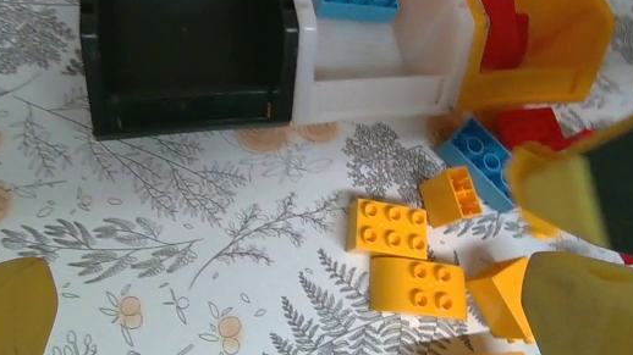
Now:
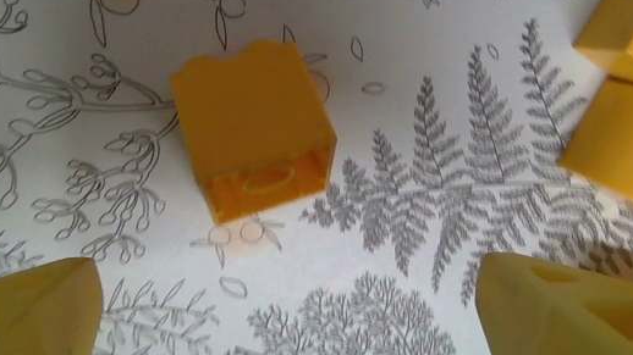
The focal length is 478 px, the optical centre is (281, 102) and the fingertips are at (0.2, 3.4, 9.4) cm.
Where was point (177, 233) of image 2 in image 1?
out of view
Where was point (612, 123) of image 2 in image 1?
[380, 279]
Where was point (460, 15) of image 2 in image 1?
[285, 262]
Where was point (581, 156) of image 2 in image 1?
[379, 301]
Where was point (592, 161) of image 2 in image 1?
[385, 301]
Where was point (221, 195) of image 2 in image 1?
out of view
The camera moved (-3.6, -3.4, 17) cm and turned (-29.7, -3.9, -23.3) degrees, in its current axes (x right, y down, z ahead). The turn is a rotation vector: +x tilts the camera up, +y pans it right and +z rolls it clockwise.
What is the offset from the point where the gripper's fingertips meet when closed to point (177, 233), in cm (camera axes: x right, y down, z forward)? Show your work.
Same point in image 1: out of view, so can't triangulate
Depth by eye ≈ 13.1 cm
Right of the camera = (x - centre x) × depth / focal length = (177 - 281) × 13.1 / 478 = -2.9 cm
Down from the camera = (y - centre y) × depth / focal length = (233 - 102) × 13.1 / 478 = 3.6 cm
Offset = (right, down, depth) - fingertips = (-2.9, 3.6, 13.1) - (0.2, 3.4, 9.4) = (-3.1, 0.2, 3.7) cm
Between the fingers? no
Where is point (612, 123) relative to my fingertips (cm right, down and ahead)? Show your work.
Same point in image 1: (380, 279)
Lens distortion: small
Without the rotation = (380, 279) rotated by (29.7, 3.9, 23.3) degrees = (381, 60)
Shift in x = 381 - 612 = -231 px
Pixels from centre = 381 - 281 = 100 px
Depth = (focal length × move right - pixels from centre × move ahead) / shift = (478 × (-3.6) - 100 × 17) / (-231) = (-1720.8 - 1700) / (-231) = -3420.8 / (-231) = 14.8 cm
Right of the camera ≈ 10.4 cm
Down from the camera ≈ 0.7 cm
Offset = (right, down, depth) - fingertips = (10.4, 0.7, 14.8) - (0.2, 3.4, 9.4) = (10.2, -2.7, 5.4) cm
Between the fingers? no
